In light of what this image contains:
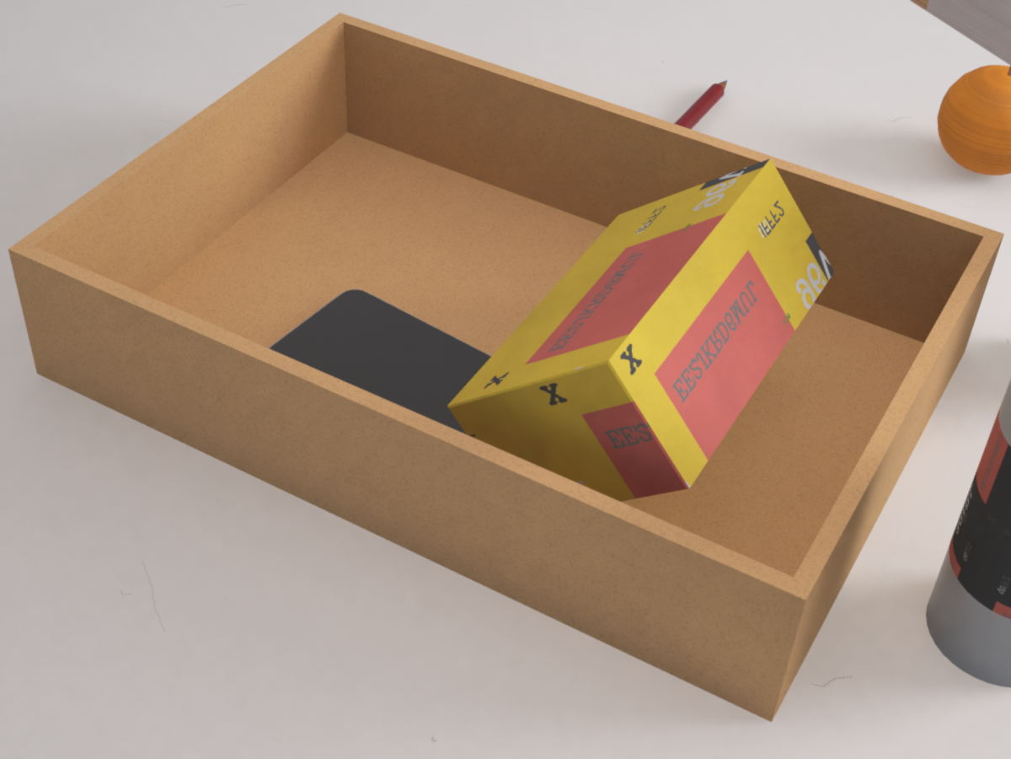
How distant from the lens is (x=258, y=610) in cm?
60.6

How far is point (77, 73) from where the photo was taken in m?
0.908

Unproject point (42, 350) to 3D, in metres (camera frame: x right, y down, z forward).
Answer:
(-0.218, -0.014, 0.691)

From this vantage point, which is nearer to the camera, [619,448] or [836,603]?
[619,448]

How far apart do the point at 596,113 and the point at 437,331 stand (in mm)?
147

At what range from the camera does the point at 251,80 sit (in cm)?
76.9

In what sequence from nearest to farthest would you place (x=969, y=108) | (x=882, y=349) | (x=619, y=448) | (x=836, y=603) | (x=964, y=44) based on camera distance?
(x=619, y=448), (x=836, y=603), (x=882, y=349), (x=969, y=108), (x=964, y=44)

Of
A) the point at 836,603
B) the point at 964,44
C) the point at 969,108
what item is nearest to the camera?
the point at 836,603

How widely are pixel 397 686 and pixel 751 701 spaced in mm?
139

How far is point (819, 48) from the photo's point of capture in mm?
970

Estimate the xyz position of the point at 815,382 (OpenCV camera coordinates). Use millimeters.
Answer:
(152, 1, 721)

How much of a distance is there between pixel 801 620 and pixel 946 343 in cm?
17.0

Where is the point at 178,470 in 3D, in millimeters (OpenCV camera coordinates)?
(-148, 41, 663)

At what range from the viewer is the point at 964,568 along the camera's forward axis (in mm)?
576

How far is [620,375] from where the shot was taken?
22.15 inches

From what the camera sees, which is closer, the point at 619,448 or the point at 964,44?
the point at 619,448

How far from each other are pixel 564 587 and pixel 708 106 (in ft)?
1.333

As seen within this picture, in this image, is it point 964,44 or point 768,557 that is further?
point 964,44

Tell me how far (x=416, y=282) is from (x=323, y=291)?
0.049 meters

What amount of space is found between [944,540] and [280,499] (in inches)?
11.60

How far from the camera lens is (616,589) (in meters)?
0.577

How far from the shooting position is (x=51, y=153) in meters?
0.844

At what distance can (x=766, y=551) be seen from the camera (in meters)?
0.638
